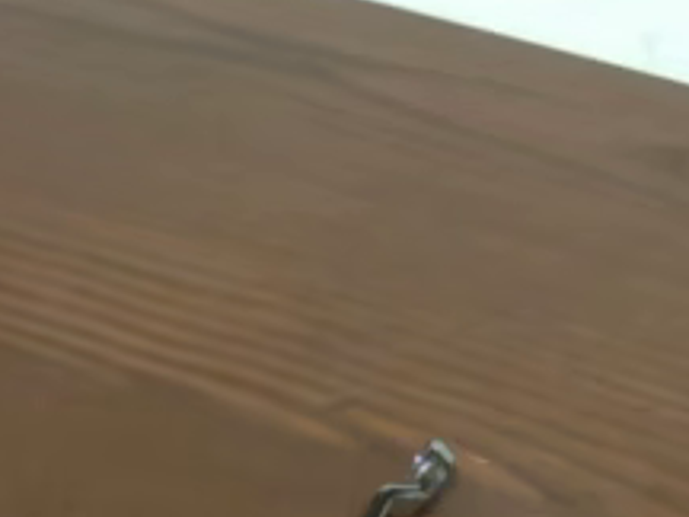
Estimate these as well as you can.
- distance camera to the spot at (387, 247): 43 centimeters
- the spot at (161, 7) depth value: 60 centimeters
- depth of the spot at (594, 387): 36 centimeters
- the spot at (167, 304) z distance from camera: 39 centimeters
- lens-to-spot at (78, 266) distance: 41 centimeters
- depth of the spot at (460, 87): 55 centimeters
